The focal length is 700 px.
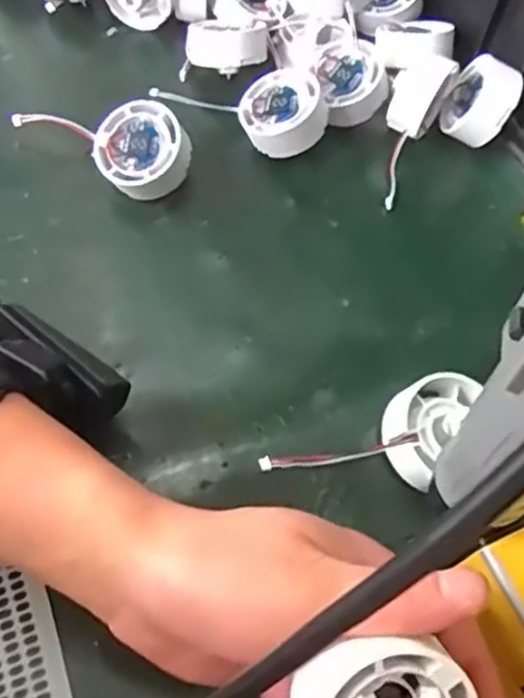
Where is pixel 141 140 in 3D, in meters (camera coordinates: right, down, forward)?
(-0.072, -0.126, 0.406)

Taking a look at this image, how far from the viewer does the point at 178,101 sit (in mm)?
458

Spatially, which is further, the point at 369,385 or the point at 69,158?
the point at 69,158

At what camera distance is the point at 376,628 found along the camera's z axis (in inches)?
8.90

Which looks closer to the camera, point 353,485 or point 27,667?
point 27,667

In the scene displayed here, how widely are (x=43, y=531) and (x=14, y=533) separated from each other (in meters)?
0.015

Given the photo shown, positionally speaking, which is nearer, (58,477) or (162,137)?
(58,477)

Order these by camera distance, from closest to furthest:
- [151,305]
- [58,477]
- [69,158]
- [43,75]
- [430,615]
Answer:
[430,615] → [58,477] → [151,305] → [69,158] → [43,75]

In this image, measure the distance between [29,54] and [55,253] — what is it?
19.0 centimetres

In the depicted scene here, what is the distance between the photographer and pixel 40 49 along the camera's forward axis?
49.5cm

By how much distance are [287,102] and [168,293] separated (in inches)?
5.81

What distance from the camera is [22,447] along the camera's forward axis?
26.8cm

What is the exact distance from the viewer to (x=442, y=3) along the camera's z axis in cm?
52.6

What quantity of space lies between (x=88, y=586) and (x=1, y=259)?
0.684 feet

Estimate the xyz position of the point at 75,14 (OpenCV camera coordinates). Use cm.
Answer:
(-14.2, -25.6, 50.5)

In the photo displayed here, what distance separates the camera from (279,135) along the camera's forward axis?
0.427 m

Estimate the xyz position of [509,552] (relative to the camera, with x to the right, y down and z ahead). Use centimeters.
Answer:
(8.8, 7.2, 26.0)

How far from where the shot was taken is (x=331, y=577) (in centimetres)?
23.1

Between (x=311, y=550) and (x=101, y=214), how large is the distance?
0.871 feet

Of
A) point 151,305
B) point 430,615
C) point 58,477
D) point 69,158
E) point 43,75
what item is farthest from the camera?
point 43,75

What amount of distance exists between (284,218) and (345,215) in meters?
0.039

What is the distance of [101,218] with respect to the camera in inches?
16.60

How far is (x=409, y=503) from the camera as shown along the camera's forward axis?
349mm
